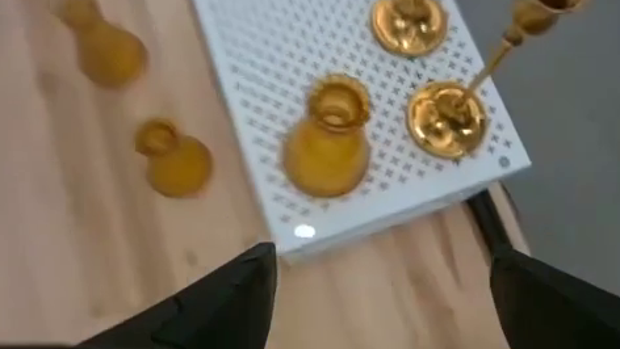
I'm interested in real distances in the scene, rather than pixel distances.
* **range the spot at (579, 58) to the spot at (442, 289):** 151 centimeters
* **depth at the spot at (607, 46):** 155 centimeters
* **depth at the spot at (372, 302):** 43 centimeters
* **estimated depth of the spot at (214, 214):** 45 centimeters
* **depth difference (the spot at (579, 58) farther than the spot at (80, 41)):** 108 centimeters
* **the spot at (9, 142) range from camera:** 46 centimeters
